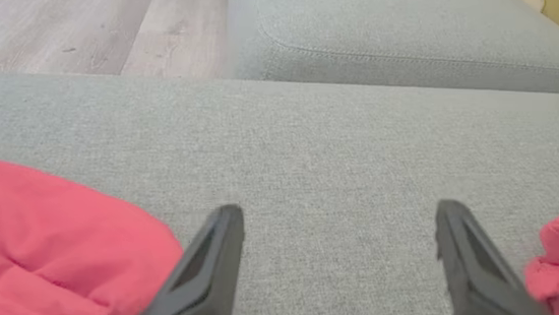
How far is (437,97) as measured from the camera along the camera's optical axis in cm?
44.8

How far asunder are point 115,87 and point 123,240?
9.29 inches

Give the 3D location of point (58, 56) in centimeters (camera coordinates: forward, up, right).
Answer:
(134.4, 25.8, -56.1)

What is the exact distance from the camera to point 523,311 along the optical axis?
0.070 meters

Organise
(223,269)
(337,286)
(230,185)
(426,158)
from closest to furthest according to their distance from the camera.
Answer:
(223,269), (337,286), (230,185), (426,158)

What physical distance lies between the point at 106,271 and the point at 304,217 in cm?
11.5

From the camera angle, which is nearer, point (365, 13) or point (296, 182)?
point (296, 182)

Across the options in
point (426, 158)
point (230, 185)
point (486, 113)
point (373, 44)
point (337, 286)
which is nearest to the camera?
point (337, 286)

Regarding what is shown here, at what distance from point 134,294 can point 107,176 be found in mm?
142

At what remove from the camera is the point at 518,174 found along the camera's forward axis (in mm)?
322

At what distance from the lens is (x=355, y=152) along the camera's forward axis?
33.3 cm

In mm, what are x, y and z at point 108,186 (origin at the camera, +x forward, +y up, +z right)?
(288, -16, -94)

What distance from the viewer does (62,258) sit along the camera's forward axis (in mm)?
211

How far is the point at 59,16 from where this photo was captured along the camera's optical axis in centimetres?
158.2

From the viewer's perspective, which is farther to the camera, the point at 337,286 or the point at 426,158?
the point at 426,158

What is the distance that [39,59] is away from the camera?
130.8 cm

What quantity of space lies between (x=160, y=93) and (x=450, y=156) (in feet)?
0.748

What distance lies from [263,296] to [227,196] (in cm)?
7.5

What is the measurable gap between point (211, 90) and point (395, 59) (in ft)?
1.025

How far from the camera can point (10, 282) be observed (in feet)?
0.680

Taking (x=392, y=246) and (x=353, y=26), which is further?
(x=353, y=26)

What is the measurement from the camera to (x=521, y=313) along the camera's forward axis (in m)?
0.069

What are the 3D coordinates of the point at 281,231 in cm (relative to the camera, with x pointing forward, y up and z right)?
(26.3, -3.9, 0.1)
